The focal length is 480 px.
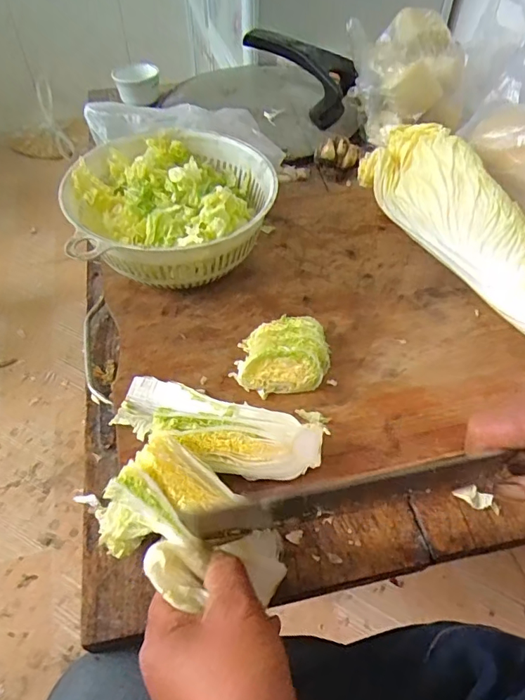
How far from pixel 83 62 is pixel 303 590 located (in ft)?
5.629

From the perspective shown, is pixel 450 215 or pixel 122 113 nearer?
pixel 450 215

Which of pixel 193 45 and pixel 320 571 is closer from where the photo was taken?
pixel 320 571

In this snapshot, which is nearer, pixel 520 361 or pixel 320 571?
pixel 320 571

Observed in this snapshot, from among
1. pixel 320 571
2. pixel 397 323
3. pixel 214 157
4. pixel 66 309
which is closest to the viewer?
pixel 320 571

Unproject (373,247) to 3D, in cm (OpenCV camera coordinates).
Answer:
(12.7, -11.7, 55.0)

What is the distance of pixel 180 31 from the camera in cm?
134.8

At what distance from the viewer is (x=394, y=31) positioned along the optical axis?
0.652 meters

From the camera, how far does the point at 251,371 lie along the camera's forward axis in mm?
411

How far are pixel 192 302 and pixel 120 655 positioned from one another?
30.8 cm

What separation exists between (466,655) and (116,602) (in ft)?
0.768

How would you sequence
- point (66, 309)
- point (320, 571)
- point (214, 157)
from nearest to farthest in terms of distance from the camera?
point (320, 571)
point (214, 157)
point (66, 309)

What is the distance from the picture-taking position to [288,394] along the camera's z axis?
419 millimetres

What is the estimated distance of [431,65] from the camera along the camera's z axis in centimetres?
68.0

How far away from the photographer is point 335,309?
0.487 meters

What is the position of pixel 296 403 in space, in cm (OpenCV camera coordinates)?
(2.9, 4.6, 41.6)

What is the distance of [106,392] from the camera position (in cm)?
44.0

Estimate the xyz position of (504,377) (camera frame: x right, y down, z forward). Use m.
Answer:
(0.220, 0.025, 0.436)

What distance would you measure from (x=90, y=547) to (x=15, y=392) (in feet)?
2.448

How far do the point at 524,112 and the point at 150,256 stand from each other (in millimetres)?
464

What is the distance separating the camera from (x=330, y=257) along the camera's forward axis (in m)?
0.541

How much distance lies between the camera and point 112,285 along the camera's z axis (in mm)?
507

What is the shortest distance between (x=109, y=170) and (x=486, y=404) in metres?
0.442
